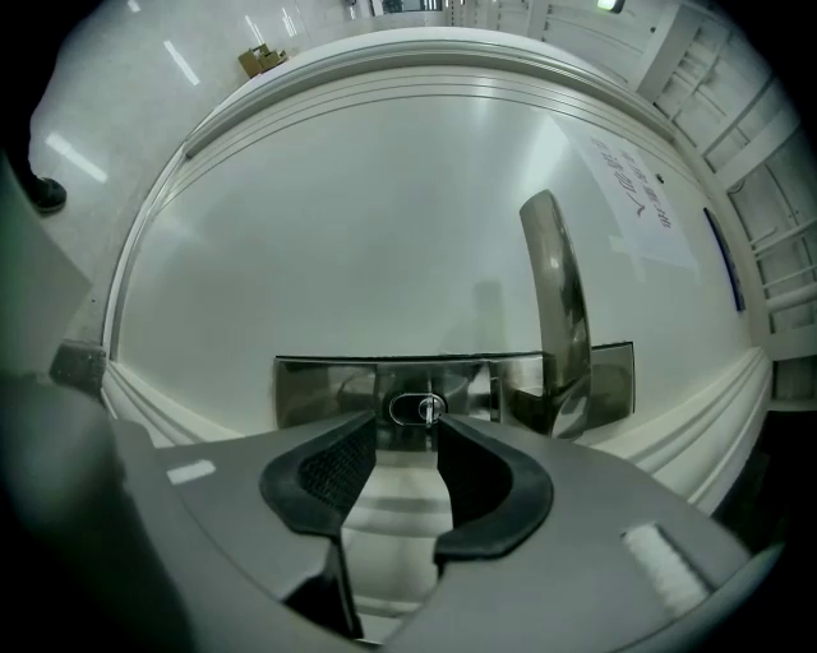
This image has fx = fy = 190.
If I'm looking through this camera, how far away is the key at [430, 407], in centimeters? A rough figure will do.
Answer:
around 13 cm
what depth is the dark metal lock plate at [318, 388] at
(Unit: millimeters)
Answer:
around 137 mm
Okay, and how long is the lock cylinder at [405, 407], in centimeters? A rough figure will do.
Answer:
around 4 cm
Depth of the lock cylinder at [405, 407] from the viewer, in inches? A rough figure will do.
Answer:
around 5 in
